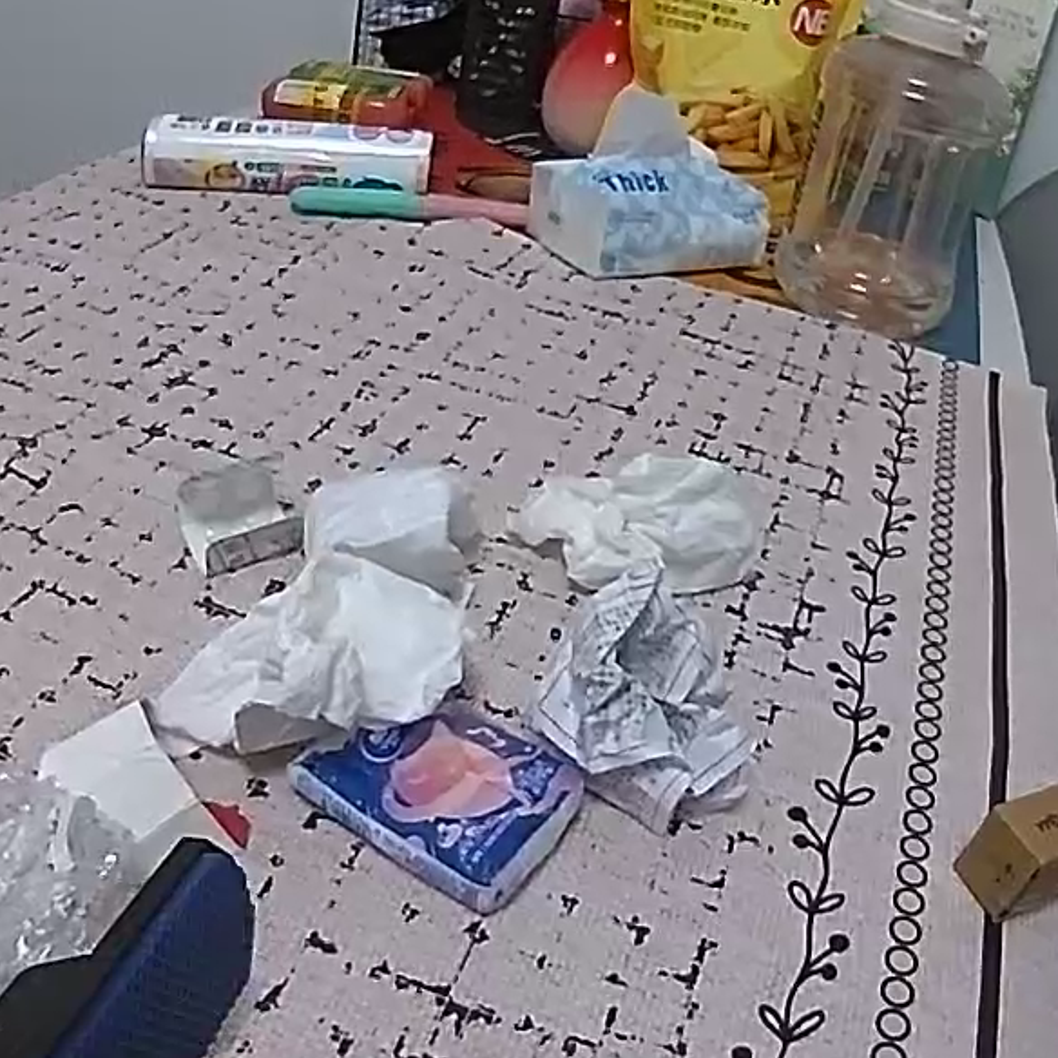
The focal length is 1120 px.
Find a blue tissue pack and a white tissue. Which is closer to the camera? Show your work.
Blue tissue pack: pixel (466, 799), depth ≈ 29.8 cm
White tissue: pixel (676, 513), depth ≈ 41.6 cm
Compare the depths: 29.8 < 41.6
Answer: blue tissue pack
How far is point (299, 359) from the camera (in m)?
0.52
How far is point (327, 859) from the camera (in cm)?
29.5
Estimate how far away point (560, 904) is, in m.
0.30
